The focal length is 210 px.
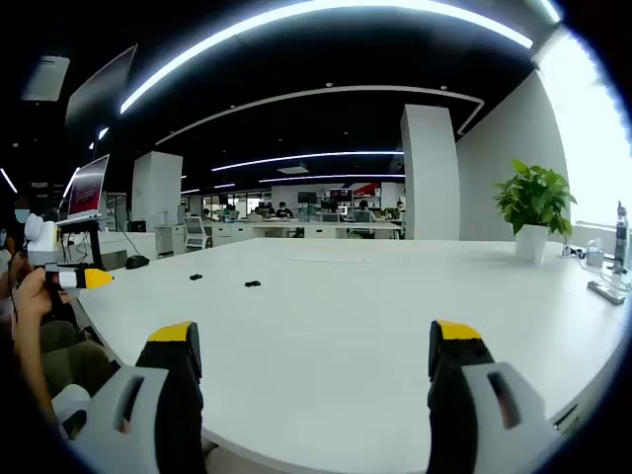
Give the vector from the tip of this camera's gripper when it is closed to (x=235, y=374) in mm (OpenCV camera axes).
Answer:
(-87, 74, 27)

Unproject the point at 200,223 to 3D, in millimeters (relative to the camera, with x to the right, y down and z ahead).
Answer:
(-1945, -228, 3168)

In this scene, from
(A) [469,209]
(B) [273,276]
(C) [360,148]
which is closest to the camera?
(B) [273,276]

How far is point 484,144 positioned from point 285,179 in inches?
175.97

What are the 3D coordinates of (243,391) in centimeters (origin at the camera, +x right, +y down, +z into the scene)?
(-6.1, 13.0, 13.3)

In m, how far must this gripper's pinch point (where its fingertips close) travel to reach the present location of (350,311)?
0.210

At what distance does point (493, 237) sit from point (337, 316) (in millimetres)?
3206

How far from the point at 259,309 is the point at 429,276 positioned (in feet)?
1.461

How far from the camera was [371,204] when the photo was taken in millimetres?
4957

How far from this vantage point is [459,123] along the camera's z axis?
2787 millimetres

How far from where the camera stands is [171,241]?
12.198 ft

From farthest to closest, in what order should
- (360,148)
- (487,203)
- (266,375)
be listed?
(360,148) → (487,203) → (266,375)

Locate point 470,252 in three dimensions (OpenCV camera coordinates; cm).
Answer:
(76.2, 7.5, 82.1)

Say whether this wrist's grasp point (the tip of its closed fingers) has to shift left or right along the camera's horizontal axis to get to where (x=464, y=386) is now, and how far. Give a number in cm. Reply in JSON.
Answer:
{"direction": "right", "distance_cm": 3.9}

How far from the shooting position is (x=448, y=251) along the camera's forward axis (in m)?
0.878

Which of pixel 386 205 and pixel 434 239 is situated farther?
pixel 386 205

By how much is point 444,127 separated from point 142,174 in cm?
618.2

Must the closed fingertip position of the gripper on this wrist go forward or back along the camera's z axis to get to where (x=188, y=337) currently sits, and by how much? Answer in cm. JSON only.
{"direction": "back", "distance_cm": 4.7}

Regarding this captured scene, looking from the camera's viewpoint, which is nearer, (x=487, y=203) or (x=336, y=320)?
(x=336, y=320)

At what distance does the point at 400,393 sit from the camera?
127mm

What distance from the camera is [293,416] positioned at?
0.362 feet

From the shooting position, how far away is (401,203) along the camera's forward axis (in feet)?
15.471

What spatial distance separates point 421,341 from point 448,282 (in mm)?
308

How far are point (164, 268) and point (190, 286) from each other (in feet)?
0.840

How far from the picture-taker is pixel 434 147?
2556mm

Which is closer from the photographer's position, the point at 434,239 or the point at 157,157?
the point at 434,239

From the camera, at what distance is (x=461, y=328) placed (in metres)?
0.079
